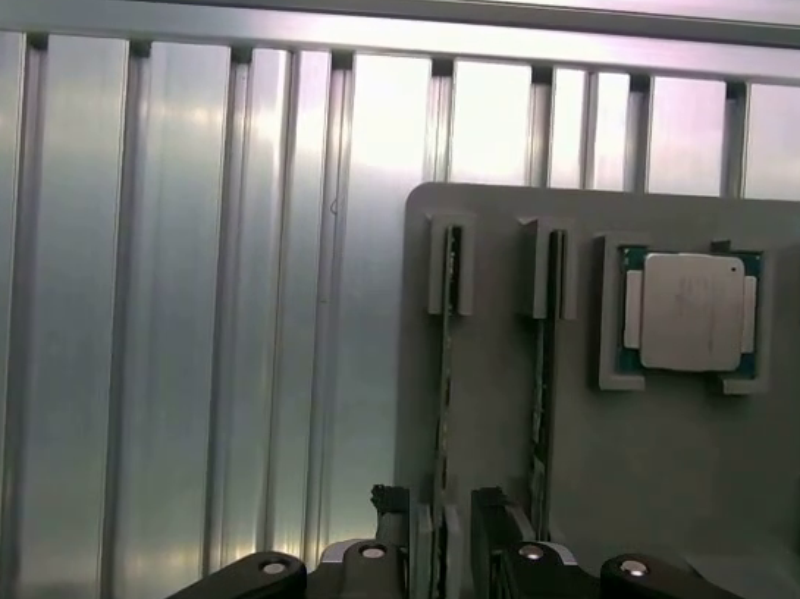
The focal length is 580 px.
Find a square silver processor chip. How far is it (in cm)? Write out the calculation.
Pixel: (693, 291)
Endpoints: (689, 371), (693, 255)
Apparent span = √((693 − 689)² + (371 − 255)²) = 116 px
Physical span ≈ 4.3 cm
Depth = focal length × physical span ÷ apparent span = 580 × 4.3 ÷ 116 = 21.5 cm
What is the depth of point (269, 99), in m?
0.228
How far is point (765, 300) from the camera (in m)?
0.213
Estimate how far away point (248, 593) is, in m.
0.092
